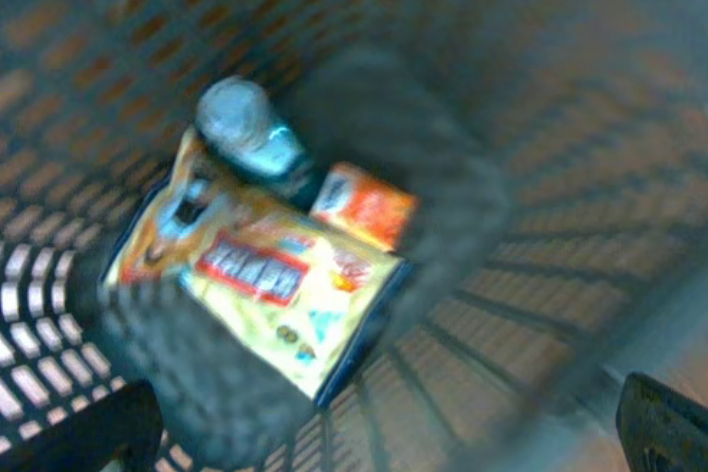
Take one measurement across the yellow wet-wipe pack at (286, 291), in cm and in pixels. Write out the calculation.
Physical size ≈ 20.0 cm
Edges: (145, 206), (364, 338)
Size in pixels = √((364 − 145)² + (338 − 206)²) = 256 px
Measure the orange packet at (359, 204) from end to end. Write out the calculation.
Physical size ≈ 7.6 cm
Edges: (322, 186), (404, 227)
Size in pixels = √((404 − 322)² + (227 − 186)²) = 92 px
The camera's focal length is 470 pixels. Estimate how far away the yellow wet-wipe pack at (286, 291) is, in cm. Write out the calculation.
Distance from the camera = focal length × physical size ÷ size in pixels = 470 × 20.0 ÷ 256 = 36.7 cm
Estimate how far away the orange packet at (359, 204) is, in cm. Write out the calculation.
Distance from the camera = focal length × physical size ÷ size in pixels = 470 × 7.6 ÷ 92 = 38.8 cm
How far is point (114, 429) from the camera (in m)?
0.080
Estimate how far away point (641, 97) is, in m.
0.244
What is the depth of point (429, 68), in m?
0.384
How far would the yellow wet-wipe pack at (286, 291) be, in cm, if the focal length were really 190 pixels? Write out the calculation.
Distance from the camera = focal length × physical size ÷ size in pixels = 190 × 20.0 ÷ 256 = 14.8 cm
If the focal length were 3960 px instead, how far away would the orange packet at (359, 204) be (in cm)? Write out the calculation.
Distance from the camera = focal length × physical size ÷ size in pixels = 3960 × 7.6 ÷ 92 = 327.1 cm
